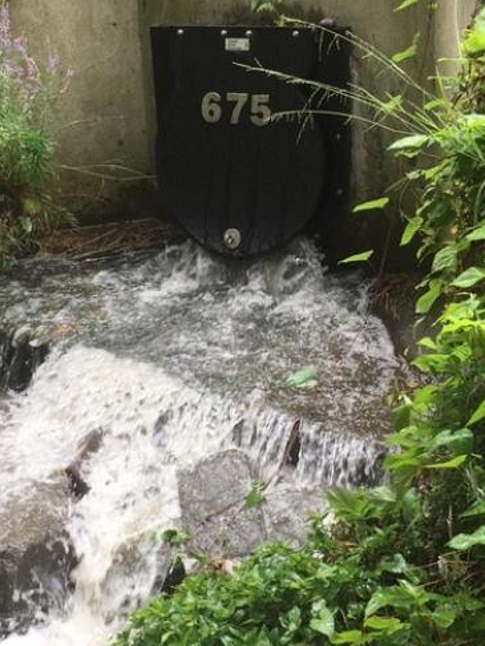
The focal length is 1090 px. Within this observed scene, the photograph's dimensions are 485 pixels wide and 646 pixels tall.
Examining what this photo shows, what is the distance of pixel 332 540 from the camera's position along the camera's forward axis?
10.8 feet

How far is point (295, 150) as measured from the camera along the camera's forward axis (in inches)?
223

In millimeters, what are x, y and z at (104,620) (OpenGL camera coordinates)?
(-524, -1126, -4157)

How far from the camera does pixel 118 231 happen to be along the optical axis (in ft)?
22.2

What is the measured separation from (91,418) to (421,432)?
7.53ft

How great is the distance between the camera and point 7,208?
20.8 feet

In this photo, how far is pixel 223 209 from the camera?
5976mm

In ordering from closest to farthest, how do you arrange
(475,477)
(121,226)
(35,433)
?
(475,477), (35,433), (121,226)

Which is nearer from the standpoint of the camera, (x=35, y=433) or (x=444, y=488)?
(x=444, y=488)

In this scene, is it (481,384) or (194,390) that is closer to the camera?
(481,384)

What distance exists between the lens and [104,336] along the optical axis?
5.45 meters

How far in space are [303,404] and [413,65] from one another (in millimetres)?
1784

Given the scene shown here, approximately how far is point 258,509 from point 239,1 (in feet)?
10.0

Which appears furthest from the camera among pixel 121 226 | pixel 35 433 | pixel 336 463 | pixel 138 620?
pixel 121 226

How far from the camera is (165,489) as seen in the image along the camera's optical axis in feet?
14.6

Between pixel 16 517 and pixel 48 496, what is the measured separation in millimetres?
191

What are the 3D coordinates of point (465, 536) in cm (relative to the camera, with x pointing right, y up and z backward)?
(54, -52, -266)

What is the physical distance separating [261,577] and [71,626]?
1259mm

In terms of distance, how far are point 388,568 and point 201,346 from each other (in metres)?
2.39

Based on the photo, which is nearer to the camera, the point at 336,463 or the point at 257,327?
the point at 336,463

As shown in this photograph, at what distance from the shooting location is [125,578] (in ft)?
13.7

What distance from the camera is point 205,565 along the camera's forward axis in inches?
150

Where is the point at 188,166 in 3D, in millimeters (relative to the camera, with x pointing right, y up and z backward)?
(-304, 870, -6080)
